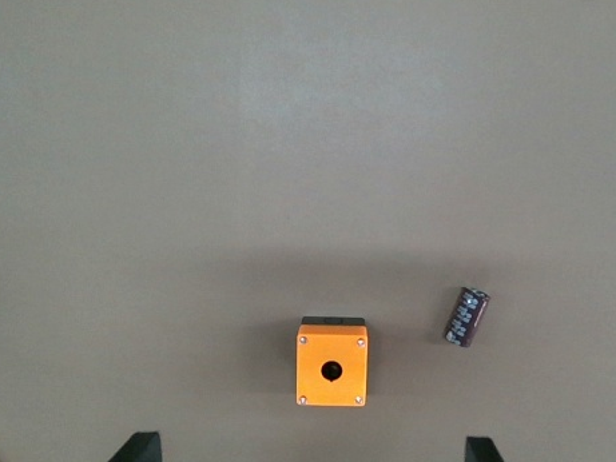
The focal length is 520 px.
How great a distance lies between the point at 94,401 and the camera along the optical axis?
611mm

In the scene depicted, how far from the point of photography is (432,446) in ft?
1.942

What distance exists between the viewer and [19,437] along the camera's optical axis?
624 mm

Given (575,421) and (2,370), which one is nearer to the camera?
(575,421)

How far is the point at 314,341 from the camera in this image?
519 mm

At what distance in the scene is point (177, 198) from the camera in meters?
0.569

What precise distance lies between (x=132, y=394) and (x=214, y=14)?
0.427 meters

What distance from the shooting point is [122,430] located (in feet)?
2.016

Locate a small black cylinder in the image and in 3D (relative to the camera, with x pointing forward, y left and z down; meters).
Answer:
(465, 317), at (0.547, -0.172, 0.094)

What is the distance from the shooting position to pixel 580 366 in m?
0.566

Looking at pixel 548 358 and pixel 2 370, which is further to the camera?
pixel 2 370

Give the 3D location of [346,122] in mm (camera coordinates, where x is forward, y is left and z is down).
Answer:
(545, -42, -113)

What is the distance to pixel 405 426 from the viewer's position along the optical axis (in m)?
0.590

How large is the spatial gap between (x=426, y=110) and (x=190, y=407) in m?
0.428

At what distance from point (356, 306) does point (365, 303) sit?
11 millimetres

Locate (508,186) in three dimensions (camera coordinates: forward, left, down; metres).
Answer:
(0.543, -0.216, -0.048)

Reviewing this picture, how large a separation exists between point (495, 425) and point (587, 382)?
0.390 feet

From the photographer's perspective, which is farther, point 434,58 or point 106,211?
point 106,211
